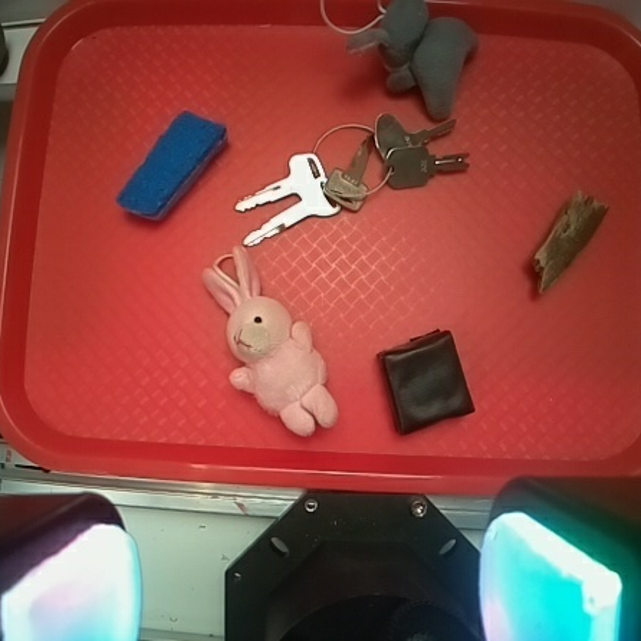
the wood chip at [571, 240] breadth ... 2.4 cm
point-to-point distance the red tray at [74, 416]–the wood chip at [571, 240] ... 32.3 cm
